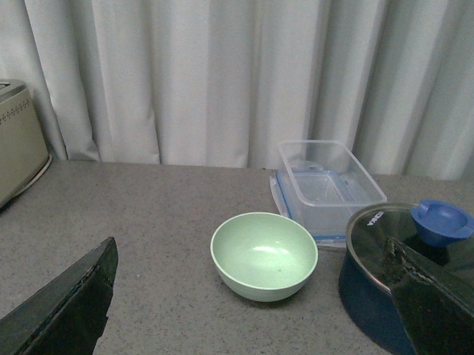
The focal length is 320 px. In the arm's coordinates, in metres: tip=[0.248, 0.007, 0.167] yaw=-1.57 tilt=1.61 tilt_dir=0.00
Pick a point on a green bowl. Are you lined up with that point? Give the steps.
Green bowl: at (264, 254)
Going straight down, the gripper lands: below the image
Error right in the image ≈ 0.052 m
Error up in the image ≈ 0.266 m
Image right, in the arm's axes = (cos(yaw), sin(yaw)) = (cos(-1.57), sin(-1.57)) = (0.001, -1.000)
Image up, in the arm's axes = (-sin(yaw), cos(yaw)) = (1.000, 0.001)
Move = error right × image right + error up × image up = 0.052 × (0.001, -1.000) + 0.266 × (1.000, 0.001) = (0.266, -0.052) m
Goal = tip + move = (0.248, 0.007) + (0.266, -0.052) = (0.514, -0.045) m
Length of the move = √(0.266² + (-0.052)²) = 0.271 m
Lined up (within 0.02 m)? 0.271 ≥ 0.02, so no
